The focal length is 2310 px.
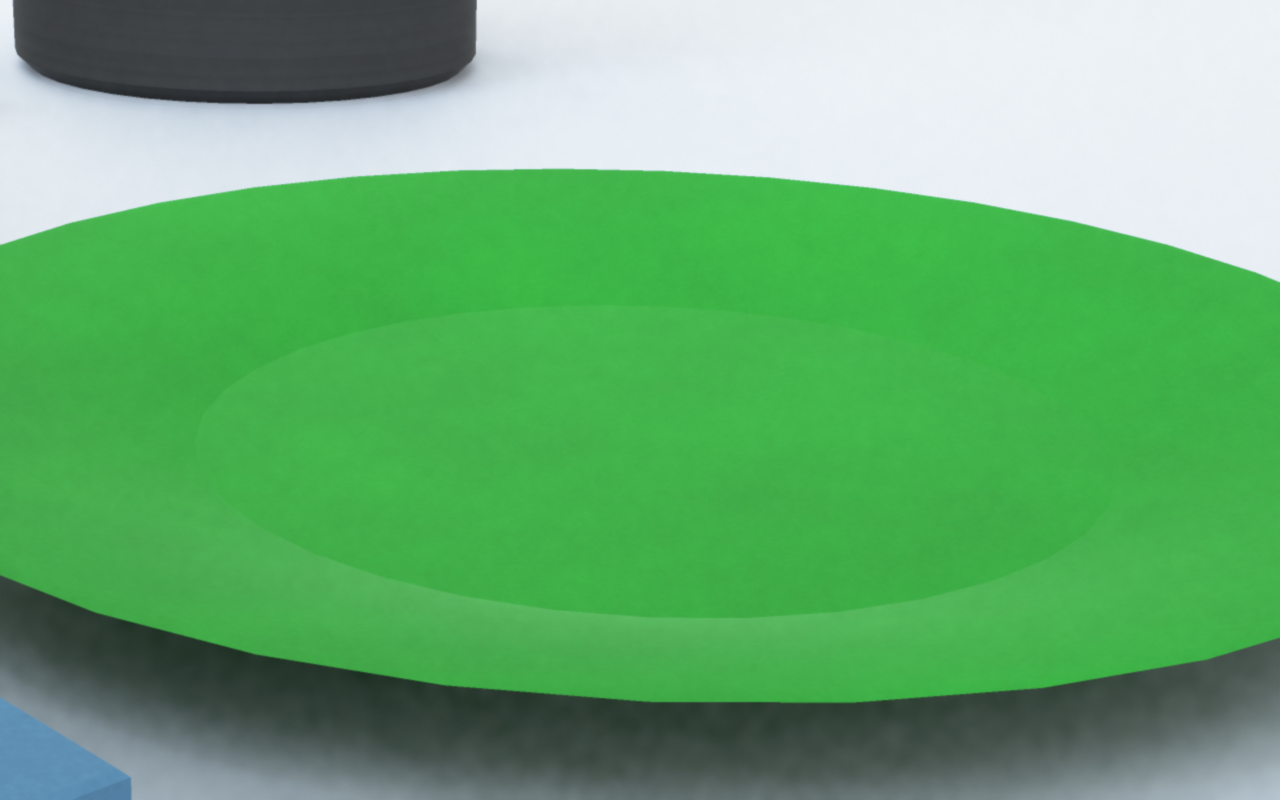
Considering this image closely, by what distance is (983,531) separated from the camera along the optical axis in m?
0.318

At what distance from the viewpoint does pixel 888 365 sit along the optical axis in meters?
0.388

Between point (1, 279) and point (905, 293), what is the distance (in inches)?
6.14

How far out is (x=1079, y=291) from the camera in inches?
15.97

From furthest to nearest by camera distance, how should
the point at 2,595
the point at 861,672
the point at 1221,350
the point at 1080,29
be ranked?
the point at 1080,29, the point at 1221,350, the point at 2,595, the point at 861,672

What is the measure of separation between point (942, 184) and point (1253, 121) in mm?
130

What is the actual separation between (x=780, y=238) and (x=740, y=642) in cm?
18.2

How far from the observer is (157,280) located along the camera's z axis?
0.390 metres

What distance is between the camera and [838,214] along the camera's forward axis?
1.450 ft

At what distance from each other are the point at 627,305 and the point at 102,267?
92 millimetres

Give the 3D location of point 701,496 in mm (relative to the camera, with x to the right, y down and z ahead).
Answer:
(9, 14, 326)

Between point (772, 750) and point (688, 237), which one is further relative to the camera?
point (688, 237)

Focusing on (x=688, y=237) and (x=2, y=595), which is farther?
(x=688, y=237)

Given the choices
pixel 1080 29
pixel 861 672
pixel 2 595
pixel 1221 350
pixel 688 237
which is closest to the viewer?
pixel 861 672

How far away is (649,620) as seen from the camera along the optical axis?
28.2cm

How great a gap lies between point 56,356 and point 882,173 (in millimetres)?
245

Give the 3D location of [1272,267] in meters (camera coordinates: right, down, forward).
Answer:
(0.130, -0.027, 0.475)

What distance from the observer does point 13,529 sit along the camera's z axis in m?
0.275

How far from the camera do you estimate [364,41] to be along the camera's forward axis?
59.4 centimetres

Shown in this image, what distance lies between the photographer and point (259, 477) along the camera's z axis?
0.326 metres

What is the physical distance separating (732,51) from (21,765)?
52.2 centimetres

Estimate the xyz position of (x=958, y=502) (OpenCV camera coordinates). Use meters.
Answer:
(0.045, 0.015, 0.328)
